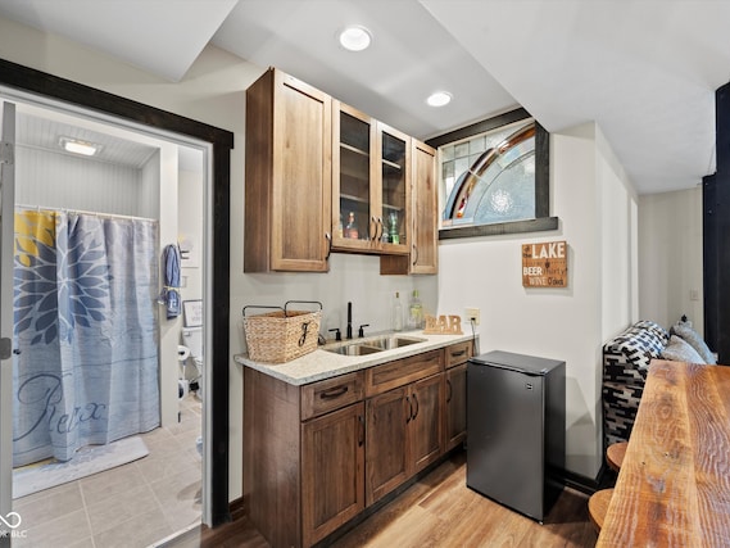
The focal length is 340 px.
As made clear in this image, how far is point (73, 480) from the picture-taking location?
238cm

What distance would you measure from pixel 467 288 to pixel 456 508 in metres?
1.50

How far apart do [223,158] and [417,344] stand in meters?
1.61

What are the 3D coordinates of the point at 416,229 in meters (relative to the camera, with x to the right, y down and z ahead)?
(0.42, -0.36, 2.70)

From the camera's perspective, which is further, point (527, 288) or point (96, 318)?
point (96, 318)

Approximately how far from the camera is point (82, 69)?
1.54 m

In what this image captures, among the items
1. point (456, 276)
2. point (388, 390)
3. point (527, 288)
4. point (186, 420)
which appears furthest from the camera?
point (186, 420)

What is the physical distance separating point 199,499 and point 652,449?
237 centimetres

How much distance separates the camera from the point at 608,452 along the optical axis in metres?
1.47

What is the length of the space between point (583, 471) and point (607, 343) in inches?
33.3

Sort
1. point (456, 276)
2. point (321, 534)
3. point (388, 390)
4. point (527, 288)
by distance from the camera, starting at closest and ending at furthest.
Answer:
1. point (321, 534)
2. point (388, 390)
3. point (527, 288)
4. point (456, 276)

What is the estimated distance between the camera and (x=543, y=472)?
1831 millimetres

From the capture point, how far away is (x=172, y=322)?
331 cm

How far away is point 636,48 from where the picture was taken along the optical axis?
4.79 ft

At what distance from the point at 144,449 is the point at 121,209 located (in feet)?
8.10

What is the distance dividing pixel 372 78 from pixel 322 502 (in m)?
2.41

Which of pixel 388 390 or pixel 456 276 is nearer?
pixel 388 390

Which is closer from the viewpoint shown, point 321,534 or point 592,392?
point 321,534

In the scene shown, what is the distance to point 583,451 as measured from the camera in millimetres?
2112

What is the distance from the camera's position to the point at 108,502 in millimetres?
2128

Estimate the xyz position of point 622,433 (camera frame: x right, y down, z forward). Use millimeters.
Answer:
(1652, 1017, 2103)

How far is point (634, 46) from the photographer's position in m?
1.45

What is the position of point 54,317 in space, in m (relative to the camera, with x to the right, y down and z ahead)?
(-2.41, 0.34, 2.76)
